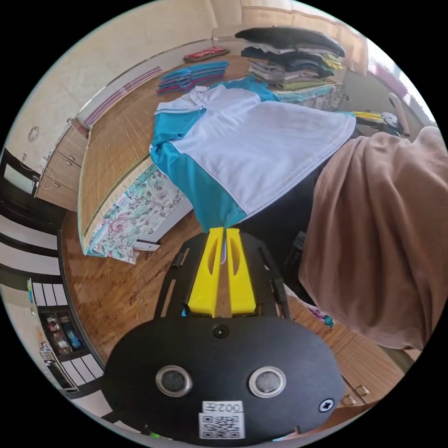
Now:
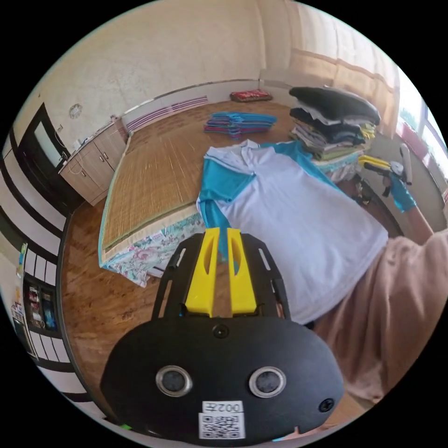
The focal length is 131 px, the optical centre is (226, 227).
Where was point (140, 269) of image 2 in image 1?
[124, 245]
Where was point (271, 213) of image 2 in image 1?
[225, 136]
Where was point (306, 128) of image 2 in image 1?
[261, 63]
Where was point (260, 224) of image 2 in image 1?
[213, 147]
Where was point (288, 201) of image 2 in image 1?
[245, 123]
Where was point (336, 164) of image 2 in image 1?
[303, 94]
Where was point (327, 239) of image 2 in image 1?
[293, 143]
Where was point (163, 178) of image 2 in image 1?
[121, 148]
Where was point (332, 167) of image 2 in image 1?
[299, 97]
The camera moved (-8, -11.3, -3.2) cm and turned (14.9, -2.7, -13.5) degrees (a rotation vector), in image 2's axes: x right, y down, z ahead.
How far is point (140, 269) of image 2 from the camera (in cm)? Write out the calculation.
Same point in image 1: (124, 245)
Lens distortion: too large to triangulate
Depth by eye: about 60.5 cm
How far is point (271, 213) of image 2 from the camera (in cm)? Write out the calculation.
Same point in image 1: (225, 136)
Lens distortion: too large to triangulate
Depth by eye: about 40.5 cm
